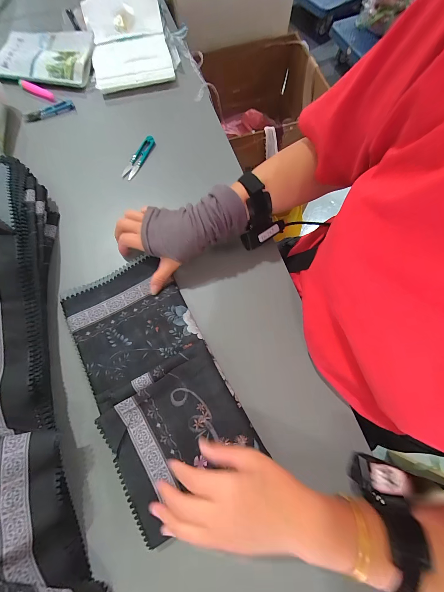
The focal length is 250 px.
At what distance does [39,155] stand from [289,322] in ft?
2.139

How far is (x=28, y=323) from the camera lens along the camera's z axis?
0.348 metres

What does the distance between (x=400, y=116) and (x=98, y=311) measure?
1.400 ft

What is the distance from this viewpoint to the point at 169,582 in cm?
33.4

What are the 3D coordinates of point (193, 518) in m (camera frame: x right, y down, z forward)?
(-0.028, 0.219, 0.242)

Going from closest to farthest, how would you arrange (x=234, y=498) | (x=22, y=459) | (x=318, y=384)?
(x=234, y=498) → (x=22, y=459) → (x=318, y=384)

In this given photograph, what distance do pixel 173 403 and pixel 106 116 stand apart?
58.2 centimetres

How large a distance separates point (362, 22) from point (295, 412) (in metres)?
2.061

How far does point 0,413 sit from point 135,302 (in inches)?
8.20

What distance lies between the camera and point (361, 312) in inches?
9.49

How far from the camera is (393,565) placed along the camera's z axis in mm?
217

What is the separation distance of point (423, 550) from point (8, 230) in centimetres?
61.2

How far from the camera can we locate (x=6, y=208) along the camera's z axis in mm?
376

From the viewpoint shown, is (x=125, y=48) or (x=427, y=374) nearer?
(x=427, y=374)

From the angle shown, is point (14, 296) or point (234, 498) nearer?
point (234, 498)

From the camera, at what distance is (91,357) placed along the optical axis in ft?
1.201

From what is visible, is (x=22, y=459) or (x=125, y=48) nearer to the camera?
(x=22, y=459)

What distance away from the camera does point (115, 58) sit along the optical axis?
52.3 cm

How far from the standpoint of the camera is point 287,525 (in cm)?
23.0

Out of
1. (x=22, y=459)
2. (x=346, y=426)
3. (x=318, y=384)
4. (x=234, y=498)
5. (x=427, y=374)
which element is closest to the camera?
(x=427, y=374)

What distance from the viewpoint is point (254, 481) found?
0.820 ft

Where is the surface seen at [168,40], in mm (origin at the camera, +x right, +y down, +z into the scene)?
(-121, -580, 559)

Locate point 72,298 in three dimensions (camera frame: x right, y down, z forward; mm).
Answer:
(-235, 4, 387)
